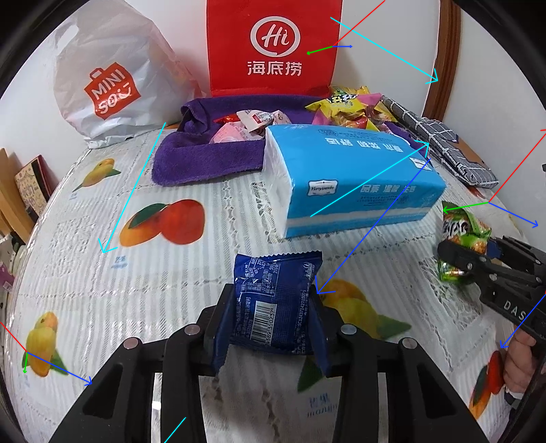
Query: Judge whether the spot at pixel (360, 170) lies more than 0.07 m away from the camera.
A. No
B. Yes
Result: B
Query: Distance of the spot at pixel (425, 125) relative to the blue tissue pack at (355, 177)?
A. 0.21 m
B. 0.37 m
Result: B
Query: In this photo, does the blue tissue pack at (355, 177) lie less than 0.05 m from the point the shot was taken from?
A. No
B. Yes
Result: A
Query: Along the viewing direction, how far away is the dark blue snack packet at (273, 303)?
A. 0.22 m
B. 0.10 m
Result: B
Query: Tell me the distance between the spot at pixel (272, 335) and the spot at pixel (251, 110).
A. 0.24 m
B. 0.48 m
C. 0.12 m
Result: A
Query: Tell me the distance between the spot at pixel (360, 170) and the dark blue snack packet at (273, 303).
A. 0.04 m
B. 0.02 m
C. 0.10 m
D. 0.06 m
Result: C
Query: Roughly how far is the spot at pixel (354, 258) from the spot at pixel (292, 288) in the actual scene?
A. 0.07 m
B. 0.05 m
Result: A
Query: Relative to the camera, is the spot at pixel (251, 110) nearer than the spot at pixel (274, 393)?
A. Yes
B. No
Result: B
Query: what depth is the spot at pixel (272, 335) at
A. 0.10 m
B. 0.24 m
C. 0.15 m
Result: A
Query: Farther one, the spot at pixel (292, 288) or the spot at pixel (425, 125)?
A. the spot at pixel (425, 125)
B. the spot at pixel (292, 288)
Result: A
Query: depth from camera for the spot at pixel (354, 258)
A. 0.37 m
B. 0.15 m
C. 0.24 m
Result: B
